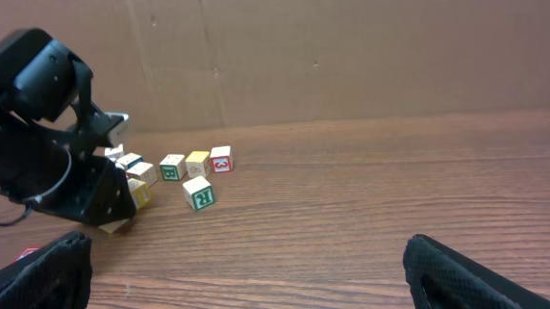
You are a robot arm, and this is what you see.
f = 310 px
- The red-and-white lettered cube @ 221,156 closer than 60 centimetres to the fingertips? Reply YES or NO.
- YES
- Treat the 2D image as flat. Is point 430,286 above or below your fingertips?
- below
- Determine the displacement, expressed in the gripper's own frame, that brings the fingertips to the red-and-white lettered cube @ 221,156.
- left 5.5 centimetres, down 15.9 centimetres, forward 35.2 centimetres
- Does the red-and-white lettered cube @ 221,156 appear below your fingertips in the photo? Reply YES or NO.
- NO
